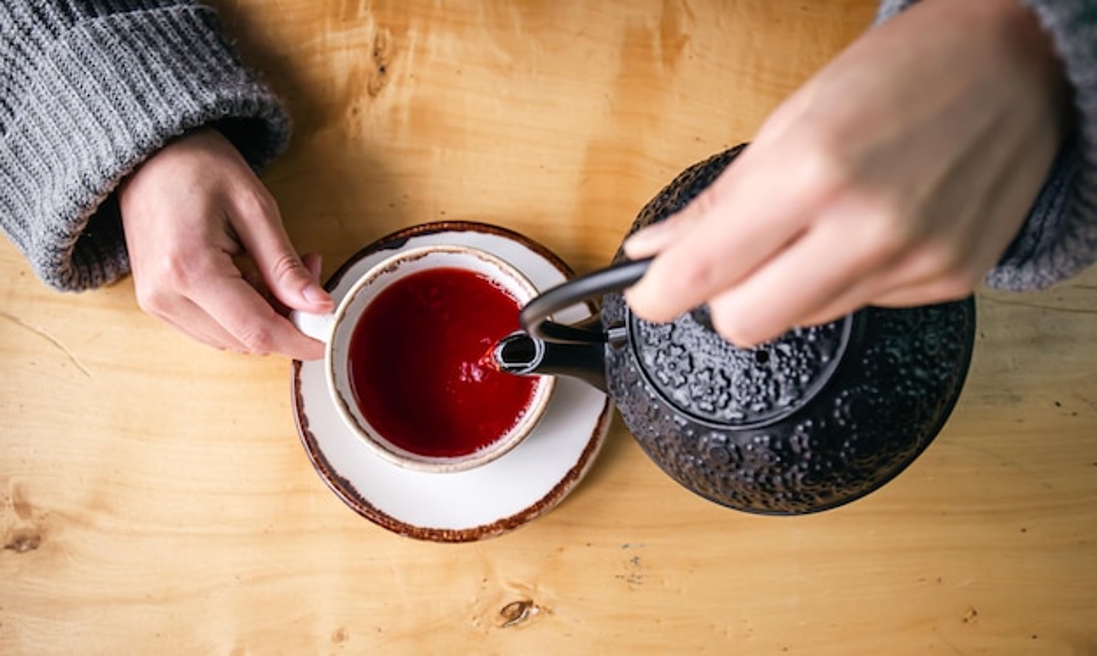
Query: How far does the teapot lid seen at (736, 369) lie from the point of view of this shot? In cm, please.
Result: Around 46.2 cm
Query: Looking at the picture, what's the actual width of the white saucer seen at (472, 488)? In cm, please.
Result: Around 15.5 cm
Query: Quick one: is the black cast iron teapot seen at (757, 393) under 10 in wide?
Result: Yes
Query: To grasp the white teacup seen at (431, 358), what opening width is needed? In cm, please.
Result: Around 11.0 cm
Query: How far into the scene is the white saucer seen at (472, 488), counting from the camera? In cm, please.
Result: Around 60.2 cm
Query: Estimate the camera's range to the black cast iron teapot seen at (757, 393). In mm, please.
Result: Around 461 mm
